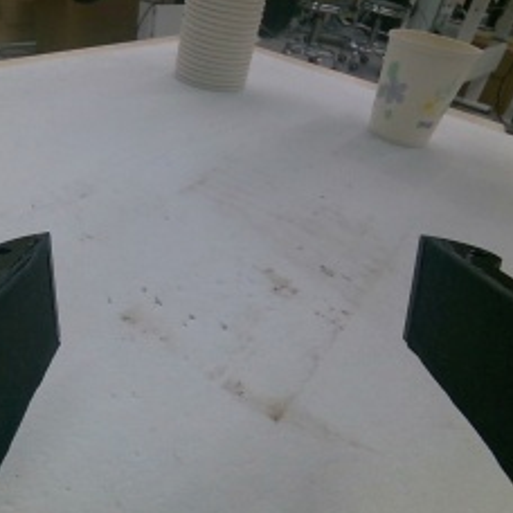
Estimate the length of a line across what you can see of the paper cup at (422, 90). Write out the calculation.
Actual size ~ 5.8 cm
Opposite edges: (380, 80), (452, 98)
Apparent size = sqrt((452 - 380)**2 + (98 - 80)**2) = 74 px
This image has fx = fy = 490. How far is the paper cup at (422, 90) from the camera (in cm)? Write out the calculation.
Depth = focal length * actual size / apparent size = 490 * 5.8 / 74 = 38.4 cm
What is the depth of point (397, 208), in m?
0.320
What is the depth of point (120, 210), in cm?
26.8
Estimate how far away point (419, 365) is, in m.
0.204
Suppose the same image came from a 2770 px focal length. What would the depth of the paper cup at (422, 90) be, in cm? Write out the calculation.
Depth = focal length * actual size / apparent size = 2770 * 5.8 / 74 = 217.1 cm
